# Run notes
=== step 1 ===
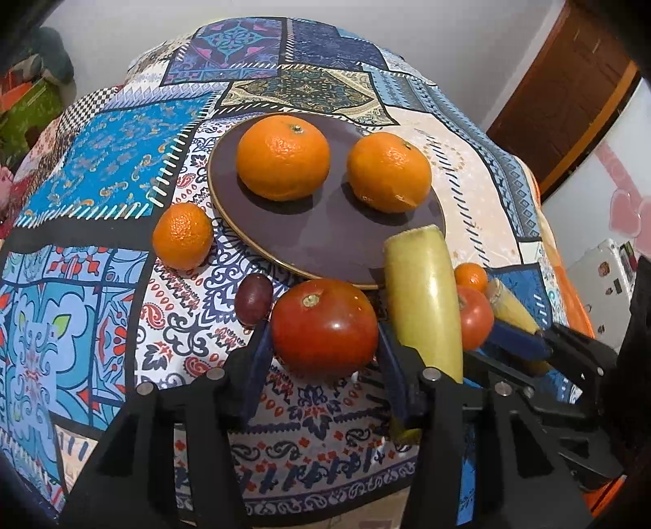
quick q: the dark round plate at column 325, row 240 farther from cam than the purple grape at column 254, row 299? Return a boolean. true
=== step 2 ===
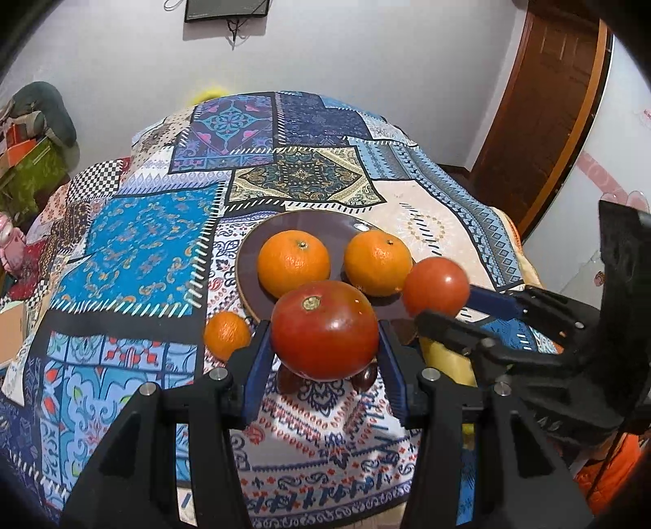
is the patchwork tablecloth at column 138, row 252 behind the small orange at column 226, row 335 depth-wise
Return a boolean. true
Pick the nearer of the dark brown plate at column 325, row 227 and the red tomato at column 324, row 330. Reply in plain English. That's the red tomato.
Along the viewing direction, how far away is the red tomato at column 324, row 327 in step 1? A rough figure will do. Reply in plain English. About 95 millimetres.
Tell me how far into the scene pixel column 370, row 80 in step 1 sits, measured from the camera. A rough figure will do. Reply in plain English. Maybe 359 millimetres.
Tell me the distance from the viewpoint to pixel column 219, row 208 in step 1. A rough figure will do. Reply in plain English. It's about 131 millimetres away.
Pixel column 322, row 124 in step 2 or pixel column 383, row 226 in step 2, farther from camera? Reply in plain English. Pixel column 322, row 124 in step 2.
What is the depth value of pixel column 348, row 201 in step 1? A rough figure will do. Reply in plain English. Maybe 192 millimetres.
